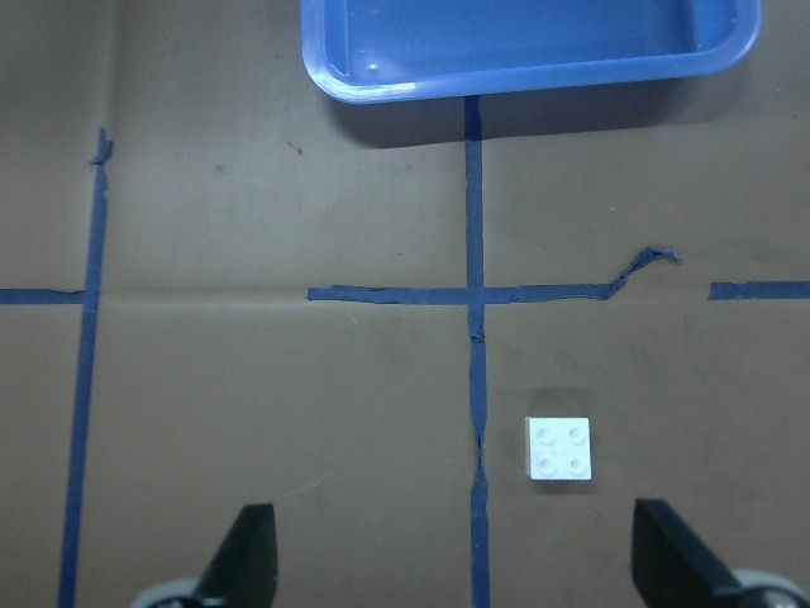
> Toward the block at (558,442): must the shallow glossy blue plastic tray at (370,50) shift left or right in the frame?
right
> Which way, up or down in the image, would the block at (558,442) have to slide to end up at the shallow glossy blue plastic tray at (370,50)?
up
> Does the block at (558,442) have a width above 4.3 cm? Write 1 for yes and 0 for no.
0
